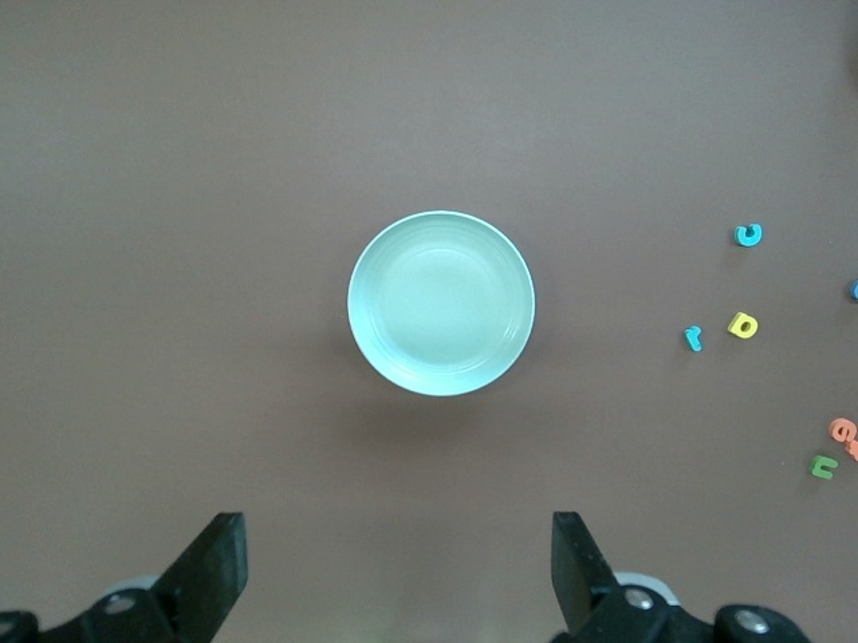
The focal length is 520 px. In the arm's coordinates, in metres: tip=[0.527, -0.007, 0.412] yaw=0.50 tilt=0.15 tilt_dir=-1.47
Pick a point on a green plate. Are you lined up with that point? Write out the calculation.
Green plate: at (440, 304)
Where the gripper would land: (445, 298)
Offset right in the picture ≈ -0.006 m
Offset up in the picture ≈ -0.006 m
Picture right, in the arm's axes = (cos(yaw), sin(yaw)) = (cos(0.50), sin(0.50)) = (0.878, 0.479)
Picture up, in the arm's axes = (-sin(yaw), cos(yaw)) = (-0.479, 0.878)
Move = offset right * picture right + offset up * picture up = -0.006 * (0.878, 0.479) + (-0.006) * (-0.479, 0.878) = (-0.002, -0.008) m
Goal = tip + move = (0.527, -0.007) + (-0.002, -0.008) = (0.525, -0.015) m
Length of the move = sqrt((-0.002)^2 + (-0.008)^2) = 0.008 m
Lined up (within 0.02 m)? 0.008 < 0.02, so yes
